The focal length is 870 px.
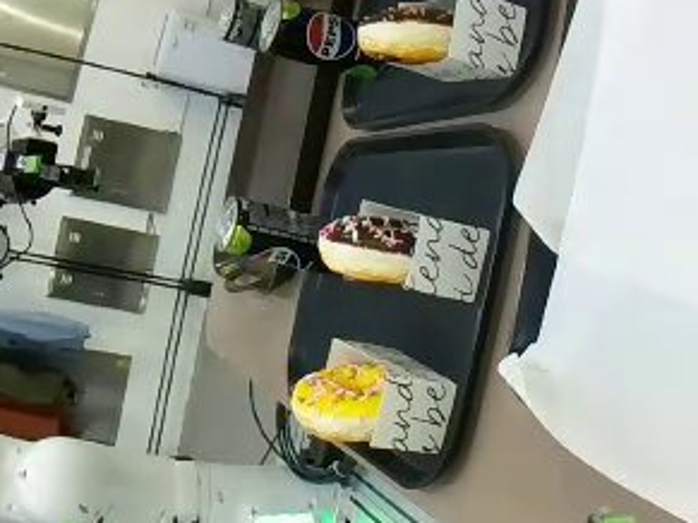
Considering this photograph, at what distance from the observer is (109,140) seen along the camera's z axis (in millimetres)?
4125

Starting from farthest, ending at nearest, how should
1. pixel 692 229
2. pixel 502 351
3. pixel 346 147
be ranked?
pixel 346 147 → pixel 502 351 → pixel 692 229

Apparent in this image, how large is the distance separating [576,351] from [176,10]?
4.00 m

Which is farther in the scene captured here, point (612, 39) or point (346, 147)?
point (346, 147)

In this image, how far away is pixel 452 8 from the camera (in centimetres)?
60.1

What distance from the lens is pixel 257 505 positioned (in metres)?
1.07

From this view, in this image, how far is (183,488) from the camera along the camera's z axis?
1.11 metres

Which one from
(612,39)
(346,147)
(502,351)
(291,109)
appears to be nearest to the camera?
(612,39)

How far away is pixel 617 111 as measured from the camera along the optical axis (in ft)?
1.50

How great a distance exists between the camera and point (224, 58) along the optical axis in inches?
164.26

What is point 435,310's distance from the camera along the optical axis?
63.2 centimetres

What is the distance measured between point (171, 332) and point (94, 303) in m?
0.42

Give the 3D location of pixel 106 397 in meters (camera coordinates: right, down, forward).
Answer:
(-1.242, 0.692, 4.302)

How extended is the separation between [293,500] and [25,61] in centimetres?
346.2

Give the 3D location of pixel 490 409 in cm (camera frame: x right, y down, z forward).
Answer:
(9.1, 9.5, 54.9)

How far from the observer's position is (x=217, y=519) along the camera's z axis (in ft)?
3.60

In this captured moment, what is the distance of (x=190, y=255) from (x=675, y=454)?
407.3 centimetres

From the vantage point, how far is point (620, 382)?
41.8cm

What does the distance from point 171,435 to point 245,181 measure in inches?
138.41

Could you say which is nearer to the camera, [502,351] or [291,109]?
[502,351]

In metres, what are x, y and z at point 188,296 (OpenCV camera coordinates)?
(-0.814, 0.175, 4.352)

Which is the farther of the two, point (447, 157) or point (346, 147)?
point (346, 147)

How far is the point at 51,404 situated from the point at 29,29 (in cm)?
188.0
